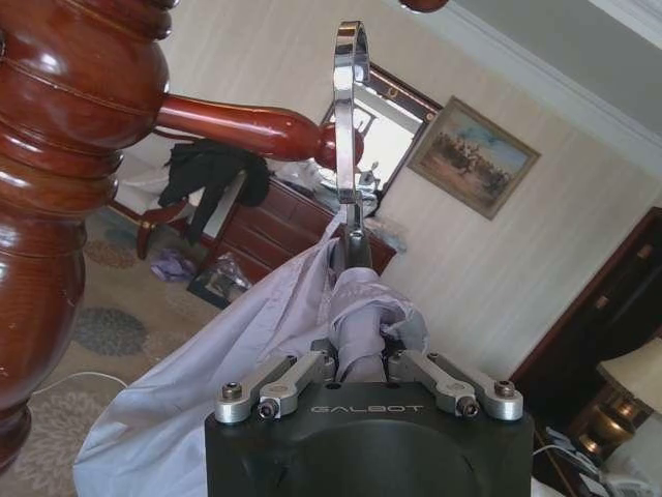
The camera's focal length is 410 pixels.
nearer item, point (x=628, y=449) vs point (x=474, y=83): point (x=628, y=449)
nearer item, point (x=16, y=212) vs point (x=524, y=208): point (x=16, y=212)
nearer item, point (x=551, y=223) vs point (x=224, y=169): point (x=224, y=169)
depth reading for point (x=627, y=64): 7.6 feet
